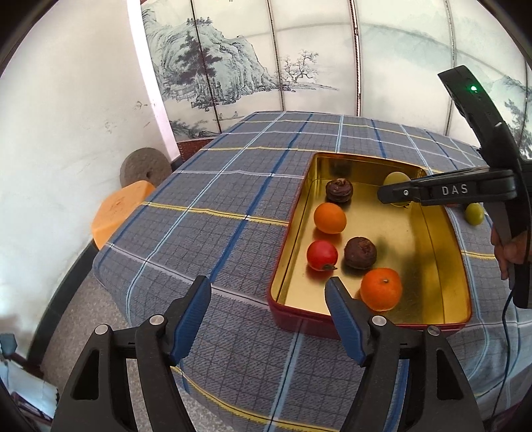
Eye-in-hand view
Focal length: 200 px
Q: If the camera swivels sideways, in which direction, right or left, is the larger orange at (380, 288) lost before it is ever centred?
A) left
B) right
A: A
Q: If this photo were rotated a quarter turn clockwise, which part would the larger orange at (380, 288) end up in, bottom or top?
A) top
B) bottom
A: B
